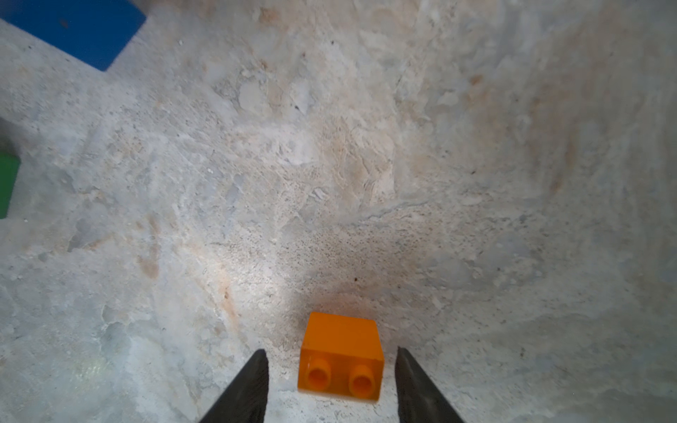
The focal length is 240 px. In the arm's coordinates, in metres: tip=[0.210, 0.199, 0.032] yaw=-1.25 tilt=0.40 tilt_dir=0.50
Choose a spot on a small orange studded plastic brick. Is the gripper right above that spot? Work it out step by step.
Small orange studded plastic brick: at (342, 353)
Going straight down, the gripper lands at: (329, 360)
Error right in the image ≈ 0.005 m
Error up in the image ≈ 0.005 m
Image right, in the arm's axes = (cos(yaw), sin(yaw)) = (cos(-1.25), sin(-1.25)) = (0.315, -0.949)
Image up, in the arm's axes = (-sin(yaw), cos(yaw)) = (0.949, 0.315)
Move = error right × image right + error up × image up = 0.005 × (0.315, -0.949) + 0.005 × (0.949, 0.315) = (0.006, -0.003) m
New position = tip + move = (0.210, 0.199) + (0.006, -0.003) = (0.216, 0.196) m
Length of the move = √(0.006² + (-0.003)²) = 0.007 m
Lined up (within 0.02 m)? 0.007 < 0.02, so yes
